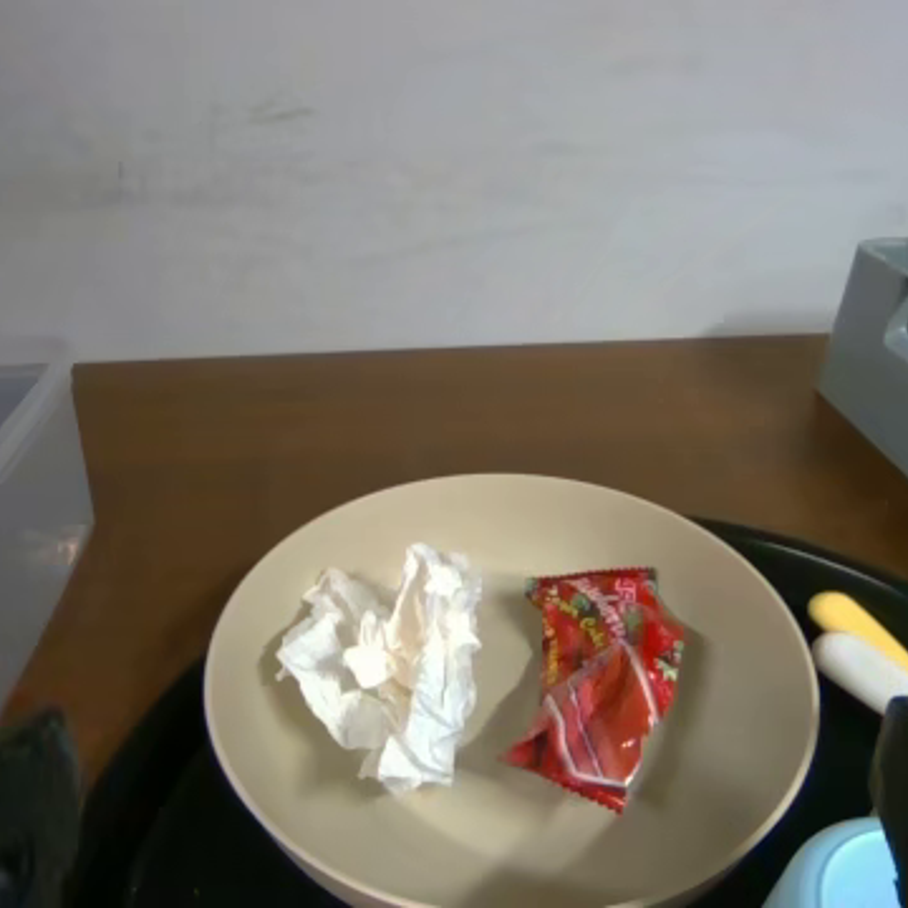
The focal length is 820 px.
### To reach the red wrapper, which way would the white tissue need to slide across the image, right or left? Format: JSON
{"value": "right"}

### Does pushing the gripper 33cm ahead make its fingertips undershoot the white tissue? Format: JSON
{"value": false}

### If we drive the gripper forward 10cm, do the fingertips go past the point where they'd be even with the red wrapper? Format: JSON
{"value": false}

